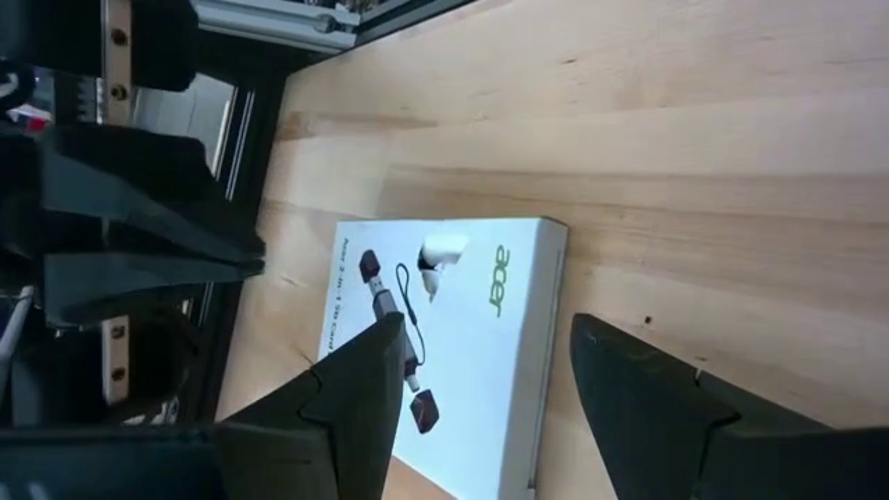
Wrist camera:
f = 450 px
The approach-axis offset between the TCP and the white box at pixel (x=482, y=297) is 31 mm.
